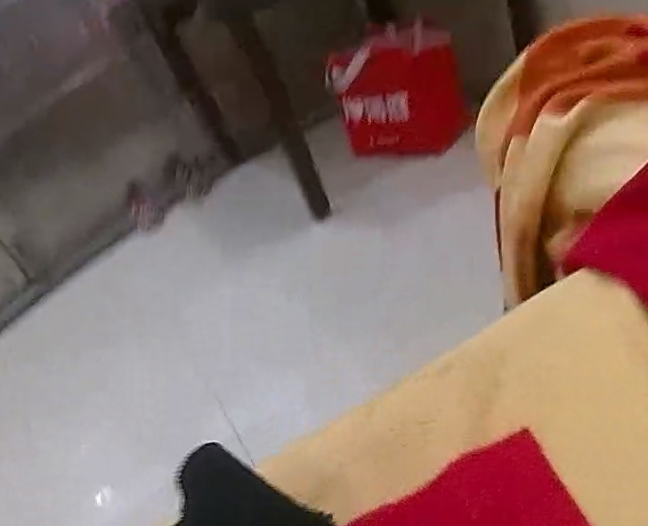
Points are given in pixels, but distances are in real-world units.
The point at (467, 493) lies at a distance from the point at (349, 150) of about 1.68 m.
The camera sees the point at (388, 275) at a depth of 1.17 m.
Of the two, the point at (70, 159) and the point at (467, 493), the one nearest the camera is the point at (467, 493).
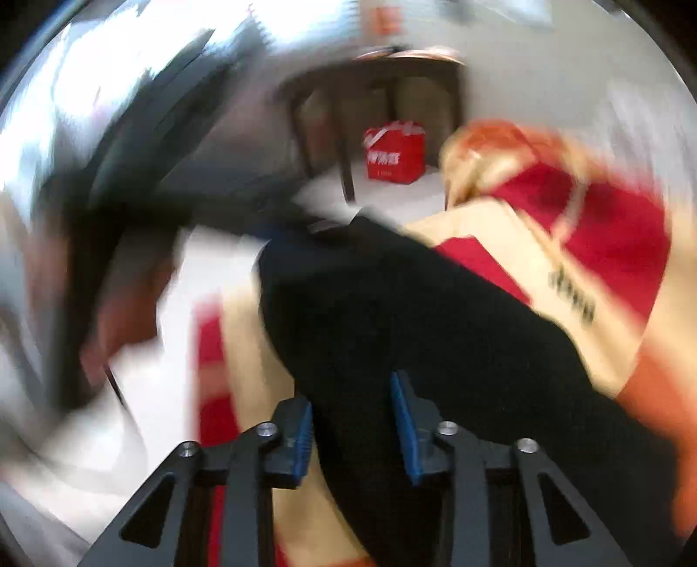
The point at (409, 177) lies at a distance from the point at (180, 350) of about 1.54 m.
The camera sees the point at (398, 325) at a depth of 0.14 m.
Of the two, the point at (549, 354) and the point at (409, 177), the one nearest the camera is the point at (549, 354).
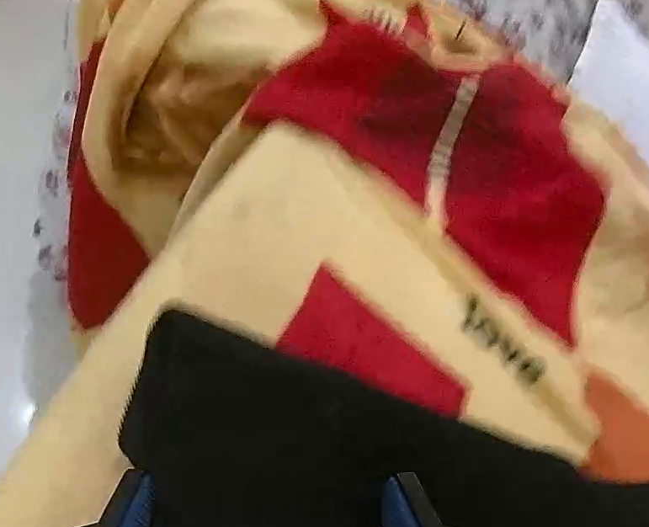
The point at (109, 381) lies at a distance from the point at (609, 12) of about 0.98 m.
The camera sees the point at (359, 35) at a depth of 0.31 m.
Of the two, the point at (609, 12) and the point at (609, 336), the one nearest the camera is the point at (609, 336).
